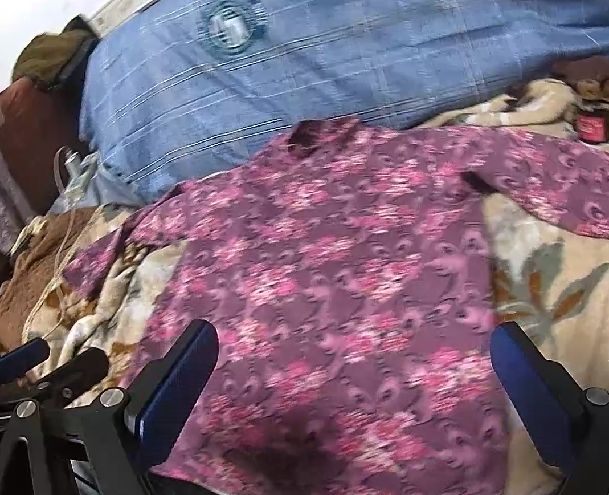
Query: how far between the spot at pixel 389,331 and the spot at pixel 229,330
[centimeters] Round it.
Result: 18 cm
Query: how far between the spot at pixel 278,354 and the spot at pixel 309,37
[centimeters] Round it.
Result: 49 cm
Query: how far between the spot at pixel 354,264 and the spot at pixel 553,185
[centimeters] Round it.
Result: 24 cm
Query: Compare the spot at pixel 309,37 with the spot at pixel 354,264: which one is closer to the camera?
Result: the spot at pixel 354,264
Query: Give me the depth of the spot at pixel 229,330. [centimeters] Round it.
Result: 38 cm
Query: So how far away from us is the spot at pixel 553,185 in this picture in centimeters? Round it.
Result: 30 cm
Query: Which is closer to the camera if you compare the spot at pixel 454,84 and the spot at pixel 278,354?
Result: the spot at pixel 278,354
